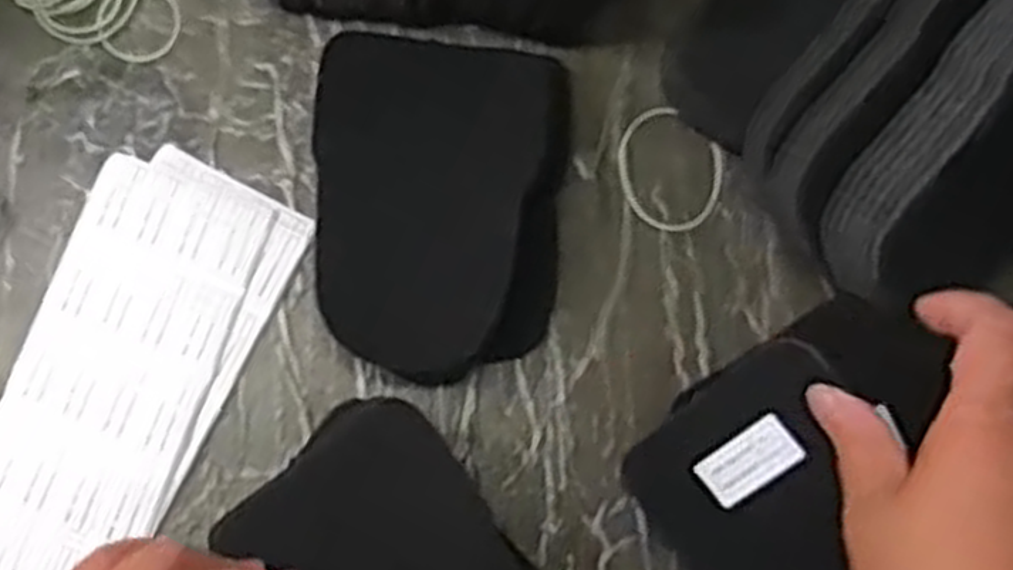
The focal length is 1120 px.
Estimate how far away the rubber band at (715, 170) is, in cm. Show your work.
Opposite edges: (670, 106), (670, 236)
Actual span ≈ 6.2 cm
Span in the image = 236 − 106 = 130 px
Distance = focal length × actual span ÷ span in the image = 1120 × 6.2 ÷ 130 = 53.4 cm
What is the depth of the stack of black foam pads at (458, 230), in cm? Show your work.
Opposite edges: (435, 39), (435, 387)
Actual span ≈ 15.5 cm
Span in the image = 387 − 39 = 348 px
Distance = focal length × actual span ÷ span in the image = 1120 × 15.5 ÷ 348 = 49.9 cm
